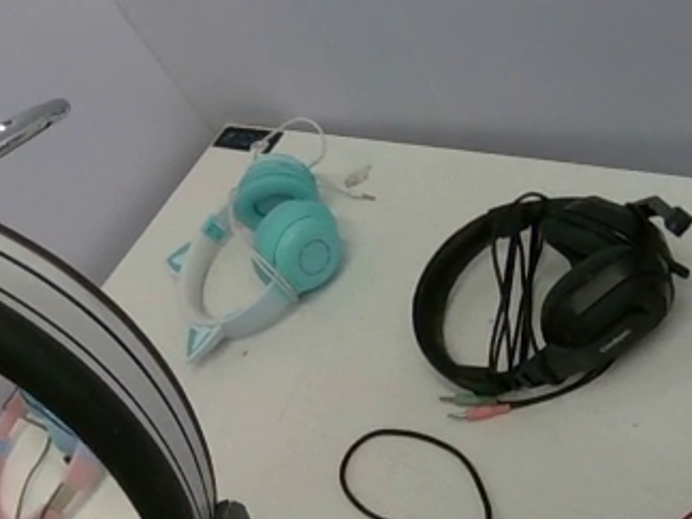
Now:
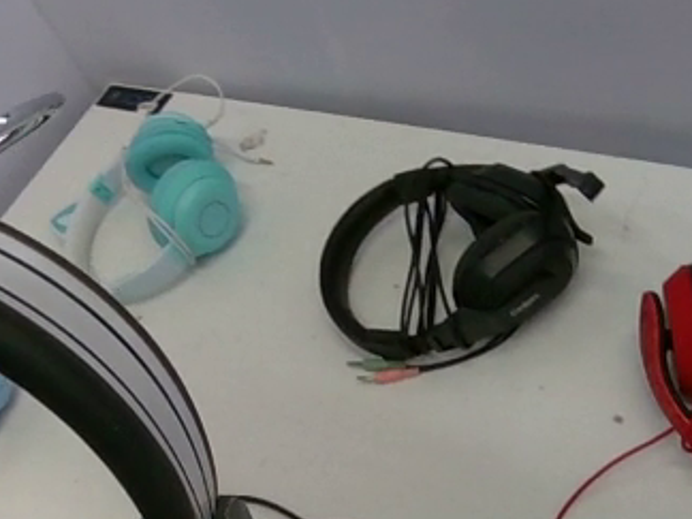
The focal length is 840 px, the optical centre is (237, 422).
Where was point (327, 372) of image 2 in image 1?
[420, 408]
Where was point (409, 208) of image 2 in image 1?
[498, 244]
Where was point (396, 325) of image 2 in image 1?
[485, 361]
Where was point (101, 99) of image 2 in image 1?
[217, 140]
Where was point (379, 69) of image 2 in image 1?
[477, 103]
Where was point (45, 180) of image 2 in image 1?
[164, 220]
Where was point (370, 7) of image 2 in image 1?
[464, 45]
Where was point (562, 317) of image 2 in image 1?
[660, 351]
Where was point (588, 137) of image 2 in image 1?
out of view
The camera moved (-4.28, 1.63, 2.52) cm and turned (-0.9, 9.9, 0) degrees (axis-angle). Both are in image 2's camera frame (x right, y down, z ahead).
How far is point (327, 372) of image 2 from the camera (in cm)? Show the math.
In image 1: (420, 408)
Lens distortion: small
With the camera's turn undone = (420, 408) rotated by (0.9, -9.9, 0) degrees = (272, 395)
Shift in x = 272 - 327 = -55 px
Pixels from centre = 272 - 237 = 35 px
Depth = (focal length * move right - pixels from centre * move ahead) / shift = (840 * (-4.28) - 35 * 2.52) / (-55) = (-3595.2 - 88.2) / (-55) = -3683.4 / (-55) = 67.0 cm
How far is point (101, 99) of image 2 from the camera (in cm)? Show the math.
In image 1: (217, 140)
Lens distortion: small
With the camera's turn undone = (217, 140) rotated by (0.9, -9.9, 0) degrees = (69, 120)
Shift in x = 69 - 101 = -32 px
Pixels from centre = 69 - 237 = -168 px
Depth = (focal length * move right - pixels from centre * move ahead) / shift = (840 * (-4.28) - (-168) * 2.52) / (-32) = (-3595.2 - (-423.36)) / (-32) = -3171.84 / (-32) = 99.1 cm
